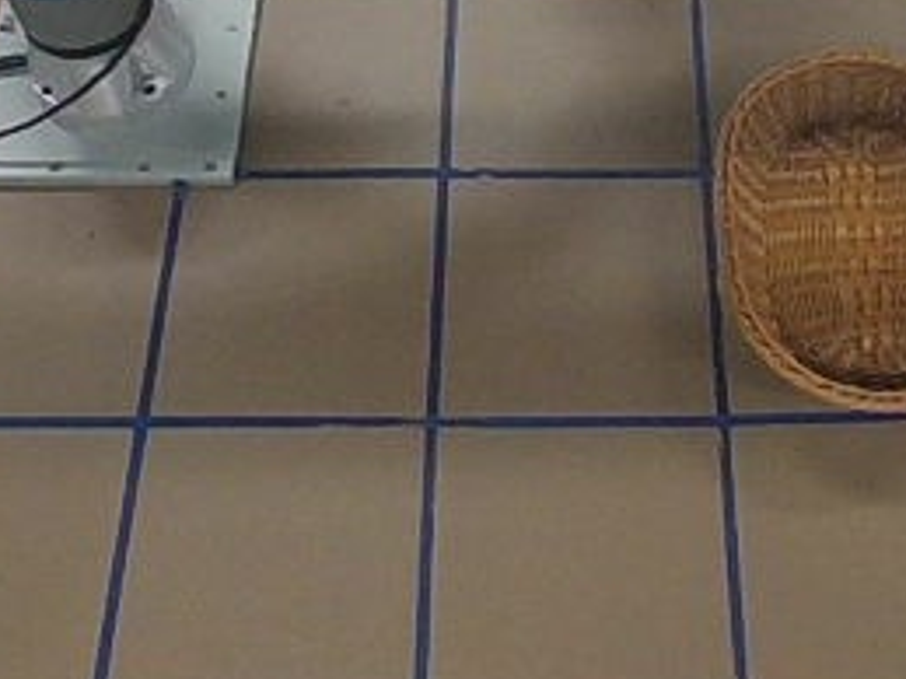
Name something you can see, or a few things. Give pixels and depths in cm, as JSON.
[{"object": "woven wicker basket", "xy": [872, 232], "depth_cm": 112.7}]
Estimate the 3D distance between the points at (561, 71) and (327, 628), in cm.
55.2
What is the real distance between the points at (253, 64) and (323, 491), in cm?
43.1
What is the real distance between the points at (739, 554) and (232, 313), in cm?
47.3
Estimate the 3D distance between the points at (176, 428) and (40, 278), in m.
0.195
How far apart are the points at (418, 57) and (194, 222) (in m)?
0.264
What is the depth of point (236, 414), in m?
1.064
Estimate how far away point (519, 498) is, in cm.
103.0
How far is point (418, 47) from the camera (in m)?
1.253
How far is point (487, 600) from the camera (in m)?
0.990
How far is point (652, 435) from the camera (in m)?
1.055
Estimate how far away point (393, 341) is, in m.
1.096
